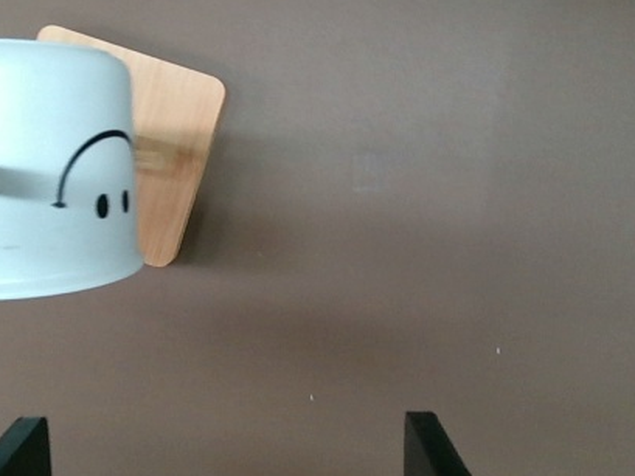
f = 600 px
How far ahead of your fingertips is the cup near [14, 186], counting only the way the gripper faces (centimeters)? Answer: approximately 4.6 centimeters
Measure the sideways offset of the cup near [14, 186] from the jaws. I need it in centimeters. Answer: 7.6 centimeters to the left
